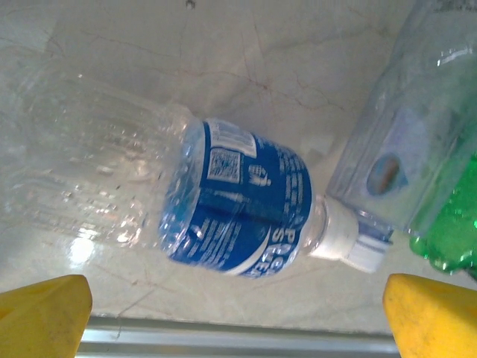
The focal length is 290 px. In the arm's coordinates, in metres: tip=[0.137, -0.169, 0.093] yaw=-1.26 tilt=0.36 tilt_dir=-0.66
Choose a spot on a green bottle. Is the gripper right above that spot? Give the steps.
Green bottle: pixel (448, 245)
Spot straight below the gripper: (222, 263)
Gap right in the image: about 0.146 m
Gap up in the image: about -0.026 m (as if seen from straight overhead; perspective puts the point's pixel above the landing spot)
Image right, in the arm's axes = (cos(yaw), sin(yaw)) = (cos(-1.26), sin(-1.26)) = (0.306, -0.952)
Image up, in the arm's axes = (-sin(yaw), cos(yaw)) = (0.952, 0.306)
Move = gap right * image right + gap up * image up = 0.146 * (0.306, -0.952) + (-0.026) * (0.952, 0.306) = (0.020, -0.147) m
Target = tip + move = (0.137, -0.169) + (0.020, -0.147) = (0.157, -0.316) m
Length of the move = sqrt(0.020^2 + (-0.147)^2) = 0.148 m
Lined up (within 0.02 m)? 0.148 >= 0.02, so no
